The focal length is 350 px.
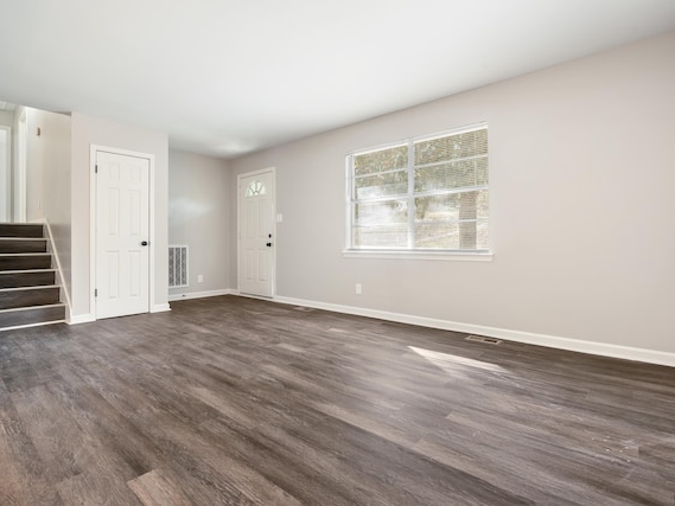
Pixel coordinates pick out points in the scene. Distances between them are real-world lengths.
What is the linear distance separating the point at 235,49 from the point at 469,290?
318cm

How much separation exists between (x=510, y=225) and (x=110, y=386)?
3.63m

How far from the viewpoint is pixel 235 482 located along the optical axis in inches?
54.2

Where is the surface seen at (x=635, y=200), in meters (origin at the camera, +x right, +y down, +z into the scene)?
(2.40, -0.42, 2.93)

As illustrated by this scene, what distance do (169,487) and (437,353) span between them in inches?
91.1

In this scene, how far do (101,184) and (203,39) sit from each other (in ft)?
8.83

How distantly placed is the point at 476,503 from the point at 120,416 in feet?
5.92

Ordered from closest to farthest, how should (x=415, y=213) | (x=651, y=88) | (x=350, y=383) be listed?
(x=350, y=383) < (x=651, y=88) < (x=415, y=213)

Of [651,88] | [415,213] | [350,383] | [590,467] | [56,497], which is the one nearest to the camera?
[56,497]

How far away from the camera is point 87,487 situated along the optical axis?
4.35ft

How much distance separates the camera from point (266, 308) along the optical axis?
17.0ft

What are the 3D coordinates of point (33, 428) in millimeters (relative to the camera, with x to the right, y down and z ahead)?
(-1567, 906, 1764)

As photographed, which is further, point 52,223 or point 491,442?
point 52,223

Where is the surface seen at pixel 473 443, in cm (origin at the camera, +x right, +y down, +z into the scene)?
(65, 91, 170)

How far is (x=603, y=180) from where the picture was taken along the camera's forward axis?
306 cm

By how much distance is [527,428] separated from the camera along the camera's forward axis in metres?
1.86

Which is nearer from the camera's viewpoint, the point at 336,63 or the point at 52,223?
the point at 336,63

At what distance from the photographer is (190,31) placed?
2.62 meters

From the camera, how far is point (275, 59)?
3051 millimetres

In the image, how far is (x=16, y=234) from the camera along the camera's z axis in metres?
4.86

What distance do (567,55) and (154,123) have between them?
15.2 ft

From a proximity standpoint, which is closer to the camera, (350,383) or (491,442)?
(491,442)

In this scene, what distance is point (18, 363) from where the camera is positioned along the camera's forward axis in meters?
2.74
